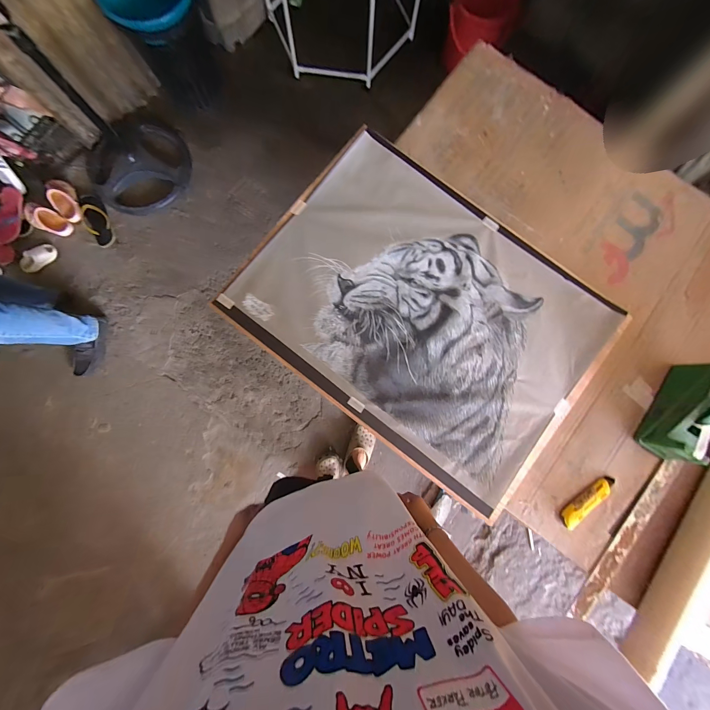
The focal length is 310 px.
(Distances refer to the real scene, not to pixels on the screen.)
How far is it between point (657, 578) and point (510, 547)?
85.7cm

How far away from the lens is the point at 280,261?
0.679m

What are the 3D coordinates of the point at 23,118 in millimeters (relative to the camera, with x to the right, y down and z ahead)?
(-1423, -1014, 1309)

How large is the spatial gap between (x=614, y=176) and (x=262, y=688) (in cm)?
111.8

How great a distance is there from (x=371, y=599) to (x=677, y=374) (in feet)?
2.612

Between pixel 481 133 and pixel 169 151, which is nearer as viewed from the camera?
pixel 481 133

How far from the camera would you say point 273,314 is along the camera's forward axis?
26.36 inches

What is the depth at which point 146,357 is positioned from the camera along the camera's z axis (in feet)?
4.624

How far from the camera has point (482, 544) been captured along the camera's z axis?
54.77 inches

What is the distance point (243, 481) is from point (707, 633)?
1428 mm

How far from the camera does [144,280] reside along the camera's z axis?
4.740 ft

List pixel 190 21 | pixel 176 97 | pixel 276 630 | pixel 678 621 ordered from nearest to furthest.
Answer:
1. pixel 276 630
2. pixel 678 621
3. pixel 190 21
4. pixel 176 97

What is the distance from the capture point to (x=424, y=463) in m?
0.649

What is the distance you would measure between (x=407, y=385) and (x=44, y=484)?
5.721ft

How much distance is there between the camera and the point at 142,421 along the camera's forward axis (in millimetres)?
1379

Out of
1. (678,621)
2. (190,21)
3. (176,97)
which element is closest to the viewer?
(678,621)

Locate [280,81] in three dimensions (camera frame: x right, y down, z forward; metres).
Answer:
(-0.397, -1.467, 1.637)

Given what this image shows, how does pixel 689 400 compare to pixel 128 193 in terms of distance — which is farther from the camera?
pixel 128 193

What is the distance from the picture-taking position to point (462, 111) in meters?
0.750

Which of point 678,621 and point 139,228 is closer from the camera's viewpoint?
point 678,621

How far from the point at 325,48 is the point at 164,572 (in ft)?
8.336

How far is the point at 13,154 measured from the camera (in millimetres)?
1321

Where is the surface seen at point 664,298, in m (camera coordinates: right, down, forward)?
(0.732, -0.134, 0.722)
